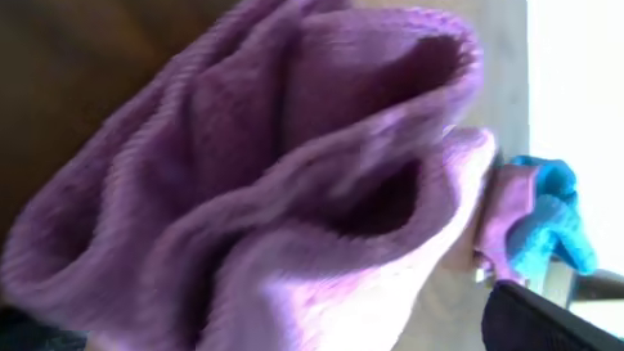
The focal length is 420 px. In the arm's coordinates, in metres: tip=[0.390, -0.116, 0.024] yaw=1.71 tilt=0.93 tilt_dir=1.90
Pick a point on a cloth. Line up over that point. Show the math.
Cloth: pixel (233, 239)
Going straight down, the gripper lands at: (277, 298)
Offset right in the picture ≈ -0.015 m
Offset up in the picture ≈ 0.022 m
Picture right, in the arm's axes = (cos(yaw), sin(yaw)) = (cos(1.71), sin(1.71)) = (-0.139, 0.990)
Picture up, in the arm's axes = (-sin(yaw), cos(yaw)) = (-0.990, -0.139)
Move = offset right × picture right + offset up × picture up = -0.015 × (-0.139, 0.990) + 0.022 × (-0.990, -0.139) = (-0.020, -0.018) m
Goal = tip + move = (0.390, -0.116) + (-0.020, -0.018) = (0.370, -0.134) m
Length of the move = √((-0.020)² + (-0.018)²) = 0.027 m
Already lined up (within 0.02 m)? 0.027 ≥ 0.02, so no
